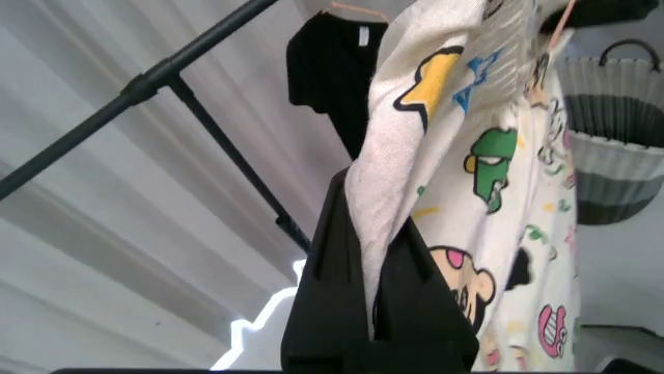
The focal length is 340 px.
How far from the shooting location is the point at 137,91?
48.8cm

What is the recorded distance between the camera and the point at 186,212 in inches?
46.56

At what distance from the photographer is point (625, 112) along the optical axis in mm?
1087

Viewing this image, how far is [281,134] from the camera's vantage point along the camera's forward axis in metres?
1.216

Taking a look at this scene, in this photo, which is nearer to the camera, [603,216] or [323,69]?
[323,69]

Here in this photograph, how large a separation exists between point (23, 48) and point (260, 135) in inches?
25.40

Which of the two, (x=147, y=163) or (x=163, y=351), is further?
(x=163, y=351)

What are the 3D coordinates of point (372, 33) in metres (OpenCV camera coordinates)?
(0.084, -0.295, 0.638)

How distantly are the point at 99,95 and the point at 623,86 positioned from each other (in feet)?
5.063

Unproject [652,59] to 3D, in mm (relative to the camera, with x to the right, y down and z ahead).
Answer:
(879, -349, 902)

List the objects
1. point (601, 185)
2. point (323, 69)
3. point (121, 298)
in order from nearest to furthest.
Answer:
point (323, 69) → point (601, 185) → point (121, 298)

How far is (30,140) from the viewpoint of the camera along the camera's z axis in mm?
879

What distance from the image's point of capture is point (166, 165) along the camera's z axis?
1.073m

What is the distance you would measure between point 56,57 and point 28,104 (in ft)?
0.458

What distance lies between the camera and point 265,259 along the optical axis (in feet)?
4.777

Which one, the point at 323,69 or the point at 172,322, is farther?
the point at 172,322

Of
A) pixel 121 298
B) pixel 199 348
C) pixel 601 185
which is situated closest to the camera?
pixel 601 185

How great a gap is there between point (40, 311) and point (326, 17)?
4.140 feet

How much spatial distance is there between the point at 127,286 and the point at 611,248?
5.459 feet

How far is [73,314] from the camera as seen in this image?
1139 mm

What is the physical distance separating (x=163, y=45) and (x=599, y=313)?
150.4 centimetres

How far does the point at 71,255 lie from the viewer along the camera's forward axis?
3.412ft

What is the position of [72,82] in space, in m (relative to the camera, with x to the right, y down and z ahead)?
(-0.672, -0.276, 0.868)
